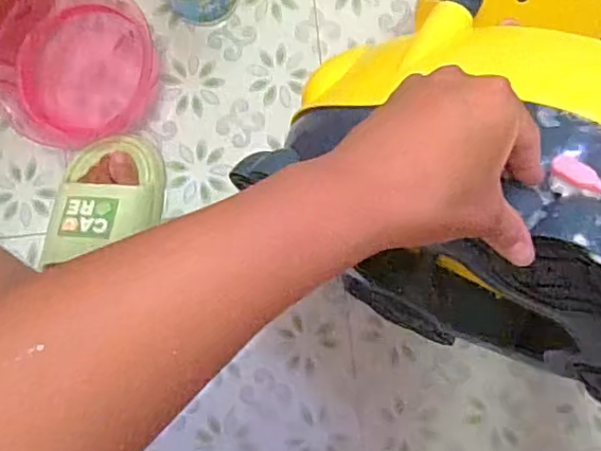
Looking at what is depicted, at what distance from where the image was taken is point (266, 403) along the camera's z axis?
0.71 m

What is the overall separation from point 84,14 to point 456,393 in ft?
1.98

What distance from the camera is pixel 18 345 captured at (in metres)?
0.22

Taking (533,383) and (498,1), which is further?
(533,383)

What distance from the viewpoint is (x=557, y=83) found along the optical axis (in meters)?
0.42

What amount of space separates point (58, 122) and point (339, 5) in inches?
13.67

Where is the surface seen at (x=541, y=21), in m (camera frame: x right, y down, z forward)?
(0.242, -0.206, 0.598)

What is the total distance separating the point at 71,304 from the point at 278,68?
52.2 centimetres

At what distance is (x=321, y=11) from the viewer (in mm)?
703

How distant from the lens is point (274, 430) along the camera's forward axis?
0.71 meters

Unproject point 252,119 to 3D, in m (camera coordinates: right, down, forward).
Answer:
(-0.054, -0.124, 0.705)

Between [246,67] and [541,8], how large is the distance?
1.062ft

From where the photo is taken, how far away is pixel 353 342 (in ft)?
2.32

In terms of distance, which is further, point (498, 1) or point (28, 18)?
point (28, 18)

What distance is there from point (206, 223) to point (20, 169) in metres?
0.56

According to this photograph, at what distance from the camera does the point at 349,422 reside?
70.9cm

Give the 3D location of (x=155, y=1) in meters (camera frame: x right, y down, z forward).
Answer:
(-0.172, -0.267, 0.718)

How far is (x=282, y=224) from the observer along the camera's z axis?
0.795 ft

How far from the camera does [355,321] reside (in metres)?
0.71

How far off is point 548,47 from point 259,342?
0.45 m
